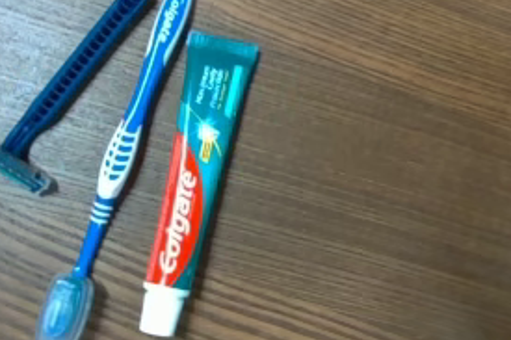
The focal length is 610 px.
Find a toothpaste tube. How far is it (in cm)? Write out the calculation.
Location: (222, 58)
Edges: (165, 335), (224, 40)
Size in pixels = sqrt((224 - 165)**2 + (335 - 40)**2) = 301 px
Physical size ~ 14.2 cm
Distance = focal length * physical size / size in pixels = 610 * 14.2 / 301 = 28.8 cm
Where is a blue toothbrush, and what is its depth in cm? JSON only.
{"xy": [69, 294], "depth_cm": 26.7}
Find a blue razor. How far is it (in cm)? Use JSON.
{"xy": [2, 155], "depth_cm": 27.1}
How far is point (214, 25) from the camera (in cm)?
30.3
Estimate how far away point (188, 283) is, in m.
0.276
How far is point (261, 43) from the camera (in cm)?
30.5
